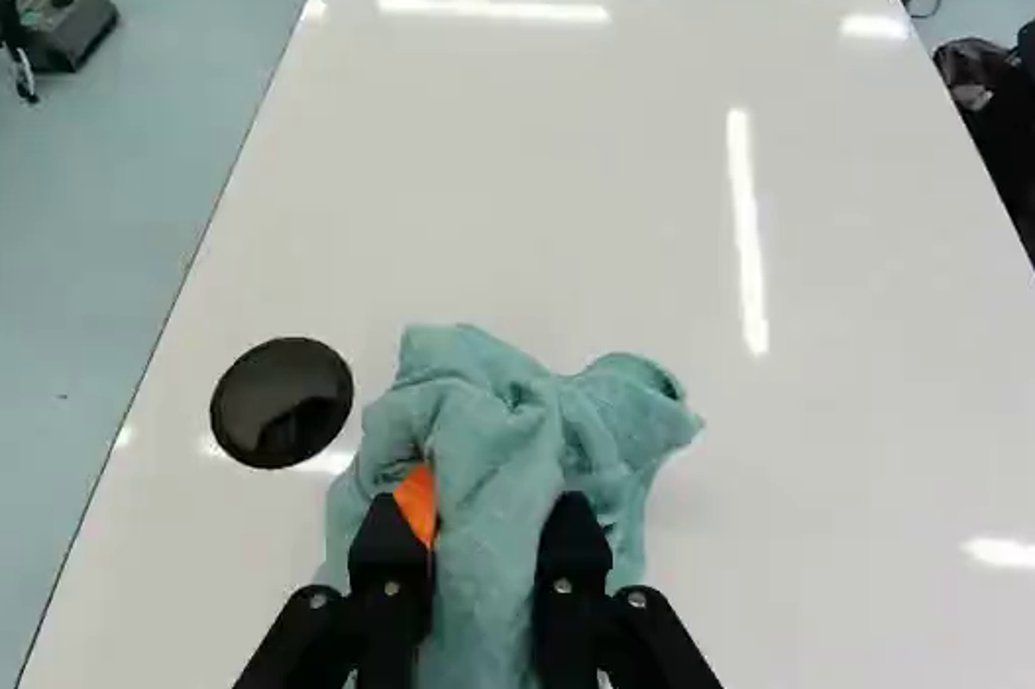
**What's the depth to the round black cap at <281, 405>? Answer in a sentence.**
Looking through the camera, the round black cap at <281, 405> is about 28.9 centimeters away.

**Looking at the picture, what's the actual width of the round black cap at <281, 405>? Answer in a sentence.**
The true width of the round black cap at <281, 405> is 9.0 centimeters.

